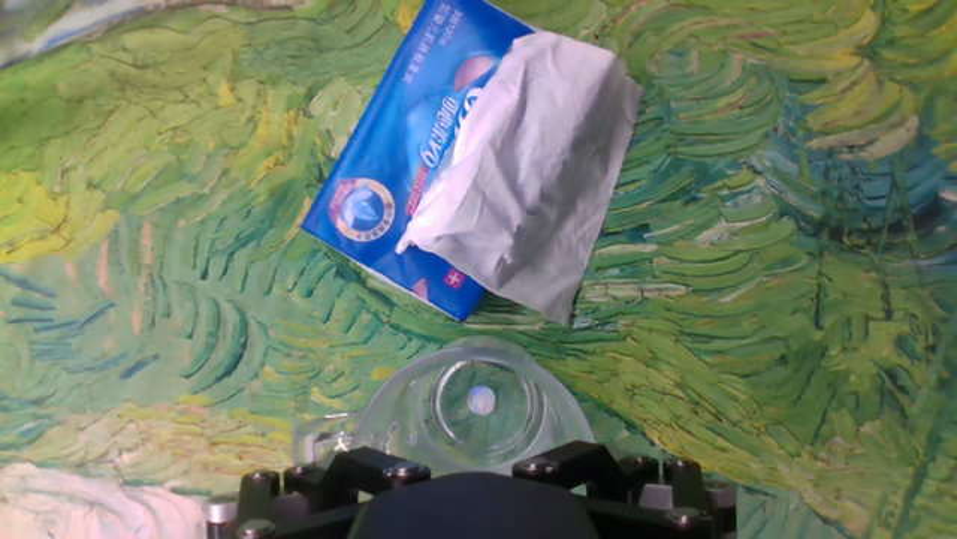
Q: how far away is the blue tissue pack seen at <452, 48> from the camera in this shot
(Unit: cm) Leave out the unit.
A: 32.5
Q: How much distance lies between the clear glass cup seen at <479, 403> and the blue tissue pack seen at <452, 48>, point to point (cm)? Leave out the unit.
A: 17.9
